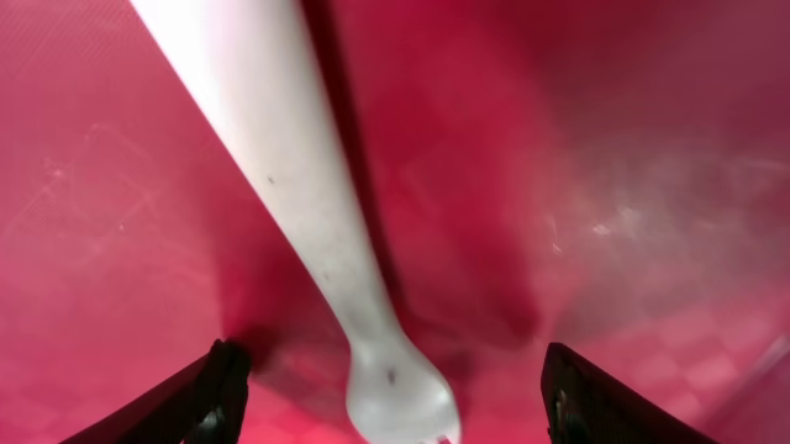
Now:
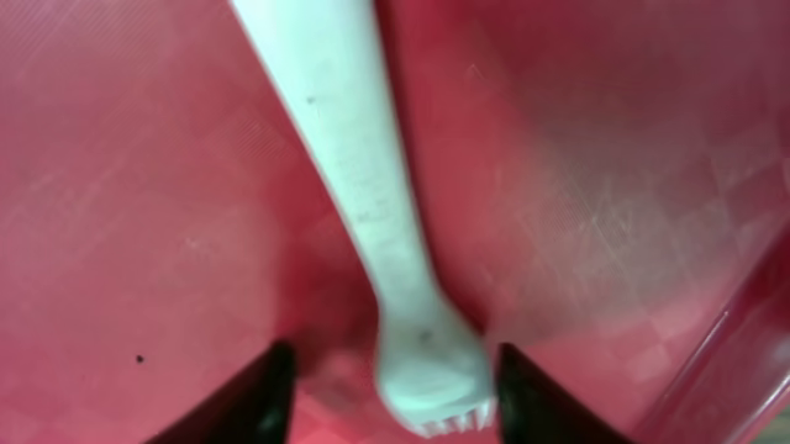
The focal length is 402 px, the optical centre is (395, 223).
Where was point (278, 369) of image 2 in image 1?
on the gripper
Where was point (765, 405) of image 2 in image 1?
out of view
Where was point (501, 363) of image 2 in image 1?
on the gripper
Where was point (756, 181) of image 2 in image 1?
out of view
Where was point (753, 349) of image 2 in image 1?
out of view
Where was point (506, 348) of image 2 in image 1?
on the gripper
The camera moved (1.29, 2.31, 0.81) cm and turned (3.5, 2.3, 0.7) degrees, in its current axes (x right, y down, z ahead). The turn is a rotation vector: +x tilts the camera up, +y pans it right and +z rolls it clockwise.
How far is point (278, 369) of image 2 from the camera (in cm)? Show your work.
Same point in image 1: it moves with the camera, so can't triangulate
Depth ≈ 7.9 cm
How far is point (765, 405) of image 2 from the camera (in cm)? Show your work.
Same point in image 1: out of view, so can't triangulate
Depth ≈ 10.2 cm
